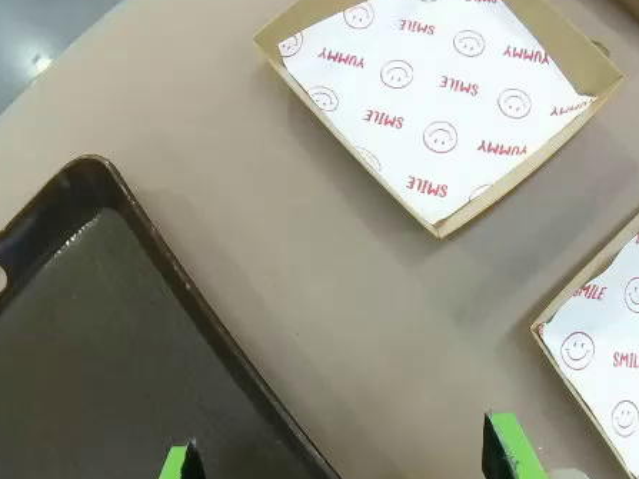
Q: Measure how far the point at (546, 232) and the boxes at (439, 73) are from each other. No need to be exact. Tell me briefly.
A: Just about 10cm.
Q: Tell me the distance from the camera to the point at (573, 373). No need to be exact. Tell me briefly.
A: Somewhere near 22cm.
Q: Where along the depth axis is the point at (559, 20), counting from the camera? No need to be exact. Answer in a sentence.
A: It's roughly 24cm from the lens.
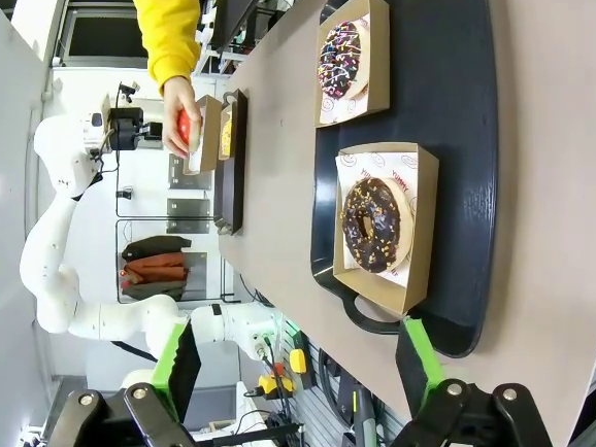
Q: Measure how far the purple sprinkled donut at (341, 60) and the chocolate donut at (372, 226) are from each other. No need to be exact. Tell me briefly.
A: Just about 19cm.
Q: Tell me the distance from the camera to the purple sprinkled donut at (341, 60). No need to be exact. Tell me briefly.
A: Somewhere near 38cm.
Q: Where along the depth axis is the chocolate donut at (372, 226), counting from the camera? No need to be exact. Answer in a sentence.
A: It's roughly 35cm from the lens.
